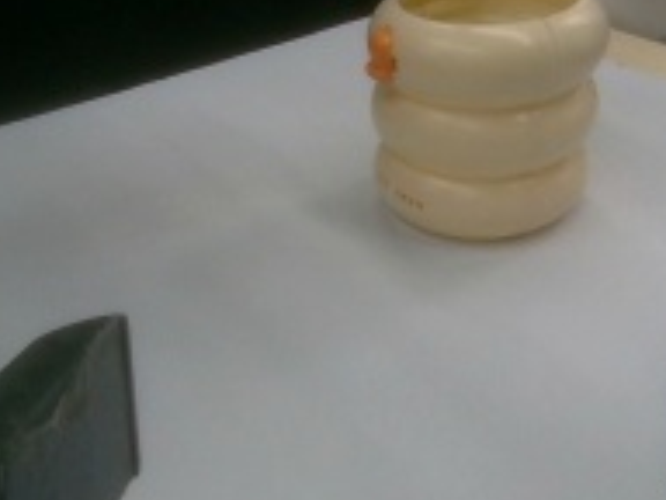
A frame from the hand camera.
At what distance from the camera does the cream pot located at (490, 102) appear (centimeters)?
30.7 centimeters.
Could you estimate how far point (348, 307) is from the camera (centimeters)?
31.9 centimeters.
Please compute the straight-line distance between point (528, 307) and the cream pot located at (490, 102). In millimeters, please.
85 millimeters.
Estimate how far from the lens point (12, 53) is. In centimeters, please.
90.0 centimeters.
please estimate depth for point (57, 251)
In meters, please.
0.367 meters.
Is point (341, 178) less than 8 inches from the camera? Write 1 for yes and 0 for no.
0
